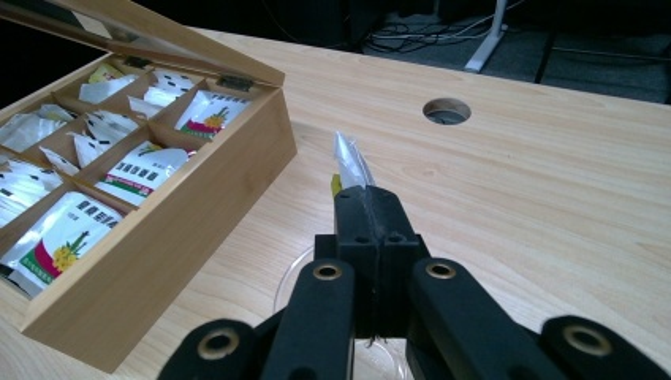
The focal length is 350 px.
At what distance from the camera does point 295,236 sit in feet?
0.913

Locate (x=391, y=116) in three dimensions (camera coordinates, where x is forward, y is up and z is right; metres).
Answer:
(0.373, 0.079, 0.061)

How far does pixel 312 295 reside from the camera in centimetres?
6.3

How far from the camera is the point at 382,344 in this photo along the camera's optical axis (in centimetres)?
21.3

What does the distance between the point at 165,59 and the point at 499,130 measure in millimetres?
336

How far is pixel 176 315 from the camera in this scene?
0.242 meters

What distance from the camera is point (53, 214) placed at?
229mm

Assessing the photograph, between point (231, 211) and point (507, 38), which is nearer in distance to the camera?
point (231, 211)

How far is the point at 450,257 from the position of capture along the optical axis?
0.251 metres

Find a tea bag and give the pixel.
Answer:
(348,159)

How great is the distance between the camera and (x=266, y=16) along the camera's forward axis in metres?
1.627

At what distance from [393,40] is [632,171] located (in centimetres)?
185.5

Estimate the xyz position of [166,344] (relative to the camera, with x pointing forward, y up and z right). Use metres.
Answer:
(0.229, -0.104, -0.112)

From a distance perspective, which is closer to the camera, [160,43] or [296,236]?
[160,43]

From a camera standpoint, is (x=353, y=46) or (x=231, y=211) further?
(x=353, y=46)

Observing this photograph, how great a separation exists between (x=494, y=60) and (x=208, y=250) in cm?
182.5

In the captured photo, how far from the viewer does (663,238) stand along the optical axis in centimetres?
24.6

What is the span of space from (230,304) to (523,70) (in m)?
1.802
